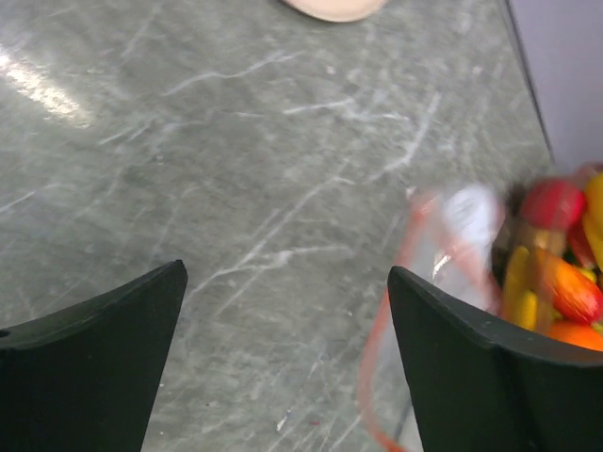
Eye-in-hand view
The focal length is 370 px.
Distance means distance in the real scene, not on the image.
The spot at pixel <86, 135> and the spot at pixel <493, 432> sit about 10.4 in from each other.
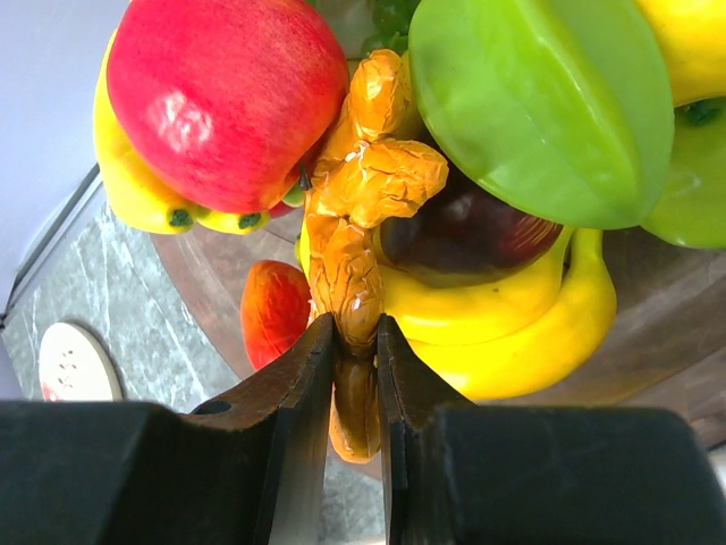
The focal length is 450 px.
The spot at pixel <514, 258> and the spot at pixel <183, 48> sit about 5.6 in from each other.
